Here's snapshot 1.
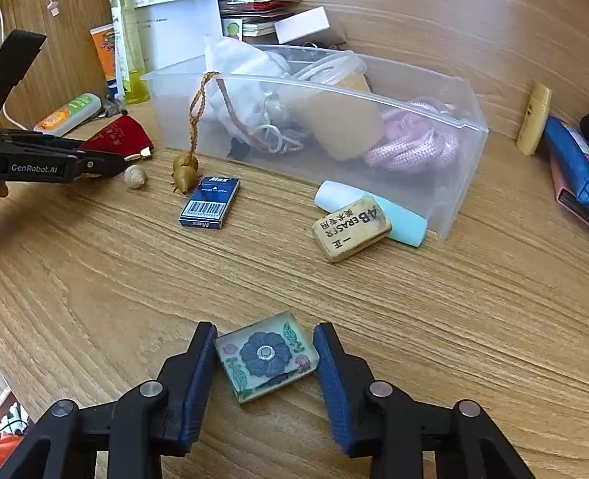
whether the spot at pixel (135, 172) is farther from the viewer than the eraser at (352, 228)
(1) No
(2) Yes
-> (2)
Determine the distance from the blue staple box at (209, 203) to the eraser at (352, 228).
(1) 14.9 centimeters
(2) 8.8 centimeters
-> (2)
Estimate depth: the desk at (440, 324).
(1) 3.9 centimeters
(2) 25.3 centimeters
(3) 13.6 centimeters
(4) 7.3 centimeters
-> (3)
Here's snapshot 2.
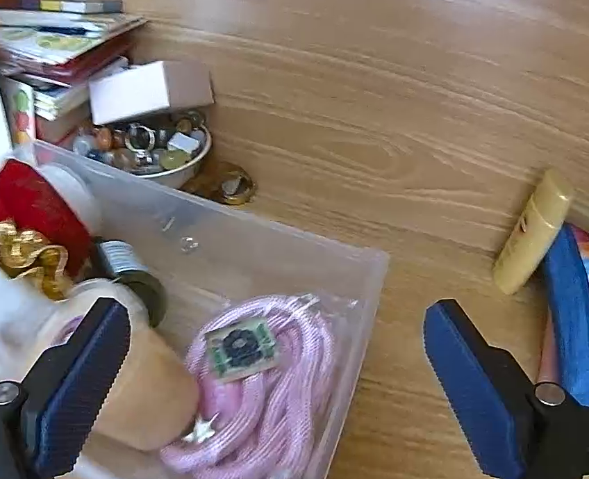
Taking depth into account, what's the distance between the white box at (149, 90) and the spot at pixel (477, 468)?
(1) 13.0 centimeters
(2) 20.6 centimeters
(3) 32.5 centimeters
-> (3)
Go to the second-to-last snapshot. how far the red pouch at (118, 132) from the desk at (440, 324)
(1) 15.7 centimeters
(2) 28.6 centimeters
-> (2)
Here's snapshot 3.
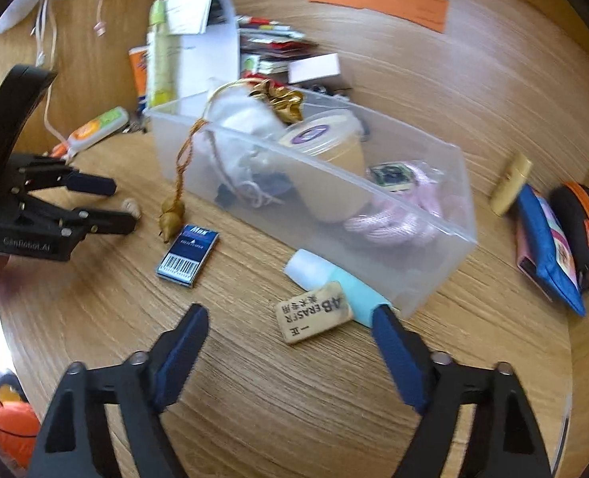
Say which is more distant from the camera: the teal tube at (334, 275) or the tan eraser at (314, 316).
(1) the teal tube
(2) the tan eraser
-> (1)
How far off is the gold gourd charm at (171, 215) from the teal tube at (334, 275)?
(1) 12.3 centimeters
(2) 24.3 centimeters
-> (1)
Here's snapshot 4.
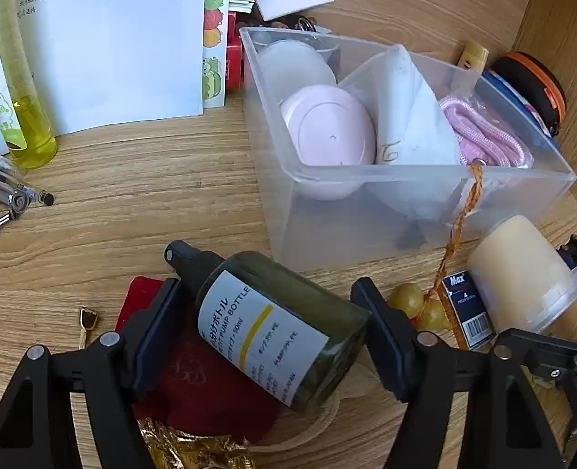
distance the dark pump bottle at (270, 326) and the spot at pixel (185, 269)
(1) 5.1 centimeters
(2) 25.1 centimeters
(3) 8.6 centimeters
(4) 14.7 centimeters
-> (1)
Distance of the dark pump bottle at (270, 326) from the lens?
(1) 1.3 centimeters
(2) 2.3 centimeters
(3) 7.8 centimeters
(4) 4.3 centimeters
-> (3)
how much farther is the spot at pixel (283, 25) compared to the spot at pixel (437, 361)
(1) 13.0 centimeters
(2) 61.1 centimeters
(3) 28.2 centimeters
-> (1)
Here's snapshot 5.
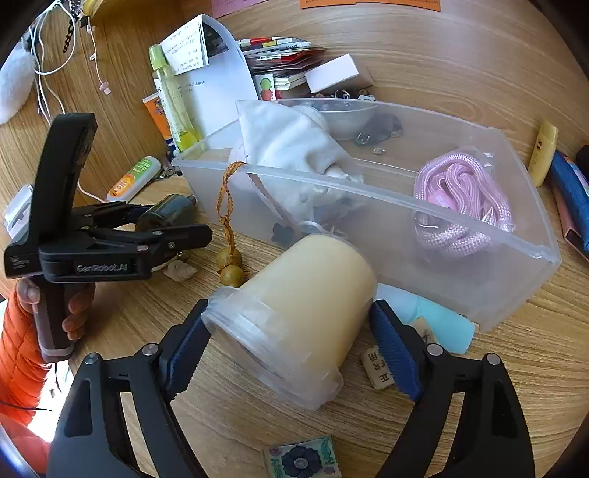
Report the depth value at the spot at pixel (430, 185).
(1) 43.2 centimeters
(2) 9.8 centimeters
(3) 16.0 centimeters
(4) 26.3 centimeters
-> (3)
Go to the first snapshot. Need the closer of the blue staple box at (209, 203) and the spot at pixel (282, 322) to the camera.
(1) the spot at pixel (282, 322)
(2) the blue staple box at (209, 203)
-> (1)
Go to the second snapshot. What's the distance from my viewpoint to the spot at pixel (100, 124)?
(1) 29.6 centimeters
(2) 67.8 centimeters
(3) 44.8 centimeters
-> (1)
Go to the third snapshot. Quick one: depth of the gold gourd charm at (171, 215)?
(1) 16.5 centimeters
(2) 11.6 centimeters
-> (1)
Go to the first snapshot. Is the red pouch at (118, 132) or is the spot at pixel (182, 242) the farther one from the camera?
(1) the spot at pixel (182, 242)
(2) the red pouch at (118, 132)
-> (2)
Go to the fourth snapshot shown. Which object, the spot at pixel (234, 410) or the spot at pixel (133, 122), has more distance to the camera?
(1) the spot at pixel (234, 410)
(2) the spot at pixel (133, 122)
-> (2)
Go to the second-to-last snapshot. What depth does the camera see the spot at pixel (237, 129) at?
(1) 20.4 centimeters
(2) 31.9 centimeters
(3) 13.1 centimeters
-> (1)
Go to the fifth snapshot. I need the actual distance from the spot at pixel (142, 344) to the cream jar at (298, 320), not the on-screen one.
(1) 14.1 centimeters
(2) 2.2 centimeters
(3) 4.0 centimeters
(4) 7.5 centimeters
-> (1)
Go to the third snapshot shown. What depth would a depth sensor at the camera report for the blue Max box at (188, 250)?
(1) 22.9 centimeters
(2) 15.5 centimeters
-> (2)
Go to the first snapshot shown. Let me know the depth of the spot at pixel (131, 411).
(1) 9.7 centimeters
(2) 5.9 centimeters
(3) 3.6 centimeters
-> (2)
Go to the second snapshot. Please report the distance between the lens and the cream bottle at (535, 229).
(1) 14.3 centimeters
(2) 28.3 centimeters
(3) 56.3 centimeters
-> (2)
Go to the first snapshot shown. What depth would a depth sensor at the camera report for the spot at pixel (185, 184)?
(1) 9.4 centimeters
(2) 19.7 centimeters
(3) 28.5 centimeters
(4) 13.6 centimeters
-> (2)
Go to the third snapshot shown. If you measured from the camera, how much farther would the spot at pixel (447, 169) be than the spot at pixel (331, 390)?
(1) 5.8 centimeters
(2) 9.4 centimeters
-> (2)
